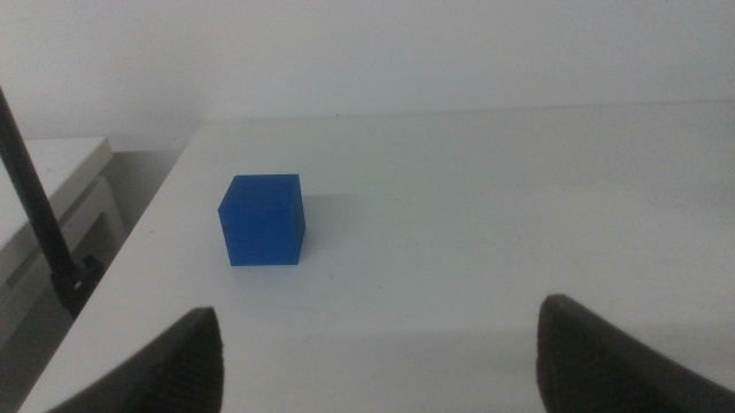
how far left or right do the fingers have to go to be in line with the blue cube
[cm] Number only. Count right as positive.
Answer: -7.8
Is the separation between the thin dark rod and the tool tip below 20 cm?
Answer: No.
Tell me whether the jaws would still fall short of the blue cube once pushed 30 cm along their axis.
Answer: No.
